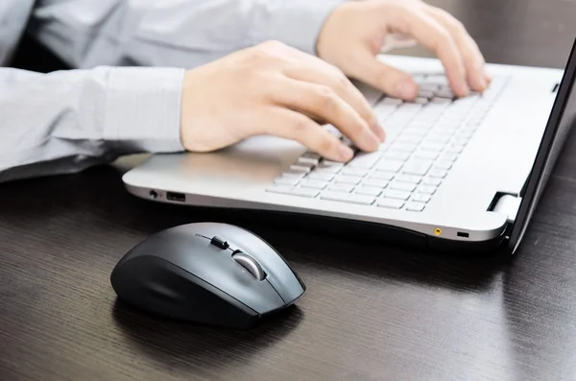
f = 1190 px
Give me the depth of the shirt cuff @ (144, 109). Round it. Around 88 cm
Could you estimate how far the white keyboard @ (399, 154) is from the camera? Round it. Around 84 cm
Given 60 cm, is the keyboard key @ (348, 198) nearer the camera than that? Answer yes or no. No
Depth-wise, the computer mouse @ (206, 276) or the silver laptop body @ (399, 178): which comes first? The computer mouse
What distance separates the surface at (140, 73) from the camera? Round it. Around 89 cm
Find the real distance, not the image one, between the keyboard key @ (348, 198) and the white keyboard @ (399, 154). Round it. Around 8 cm
